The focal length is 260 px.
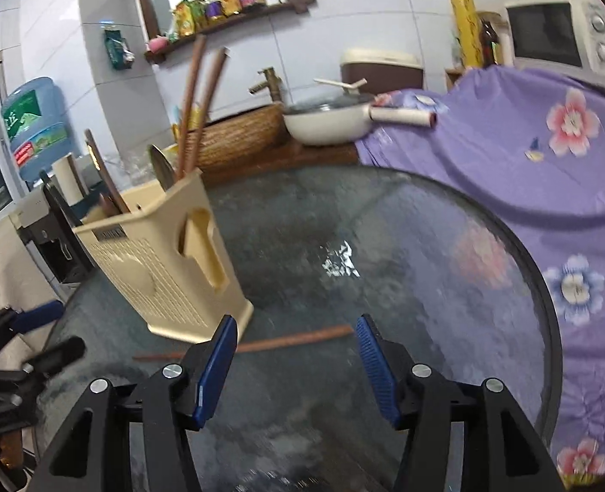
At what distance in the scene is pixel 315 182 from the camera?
52.5cm

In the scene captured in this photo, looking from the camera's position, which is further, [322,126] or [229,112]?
[229,112]

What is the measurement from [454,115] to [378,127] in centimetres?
21.3

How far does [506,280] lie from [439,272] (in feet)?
0.266

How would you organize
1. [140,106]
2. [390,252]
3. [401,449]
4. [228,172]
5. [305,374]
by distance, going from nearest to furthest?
[401,449] < [305,374] < [390,252] < [228,172] < [140,106]

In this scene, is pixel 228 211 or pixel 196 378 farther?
pixel 228 211

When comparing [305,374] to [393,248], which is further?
[393,248]

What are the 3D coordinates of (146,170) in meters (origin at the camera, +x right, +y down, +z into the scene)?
(-0.553, -0.273, 0.797)

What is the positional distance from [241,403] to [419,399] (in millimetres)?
171

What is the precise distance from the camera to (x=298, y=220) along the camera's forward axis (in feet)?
1.342

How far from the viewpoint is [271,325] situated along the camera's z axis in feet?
0.826

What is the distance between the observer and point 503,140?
0.457m

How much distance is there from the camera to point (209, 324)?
21.7 cm

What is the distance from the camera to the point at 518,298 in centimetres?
19.6

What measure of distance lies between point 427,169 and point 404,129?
0.393ft

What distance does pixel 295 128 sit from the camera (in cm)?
69.5

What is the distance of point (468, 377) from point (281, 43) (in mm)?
1170

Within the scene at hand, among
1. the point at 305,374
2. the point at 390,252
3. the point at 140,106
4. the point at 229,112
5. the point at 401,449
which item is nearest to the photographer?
the point at 401,449

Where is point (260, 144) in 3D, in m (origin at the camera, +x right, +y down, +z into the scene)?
(-0.127, -0.311, 0.758)

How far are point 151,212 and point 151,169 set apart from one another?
2.737ft

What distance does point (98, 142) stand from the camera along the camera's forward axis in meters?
0.710

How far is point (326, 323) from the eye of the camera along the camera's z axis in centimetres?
23.9

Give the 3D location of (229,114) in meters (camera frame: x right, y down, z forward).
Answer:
(-0.318, -0.584, 1.033)
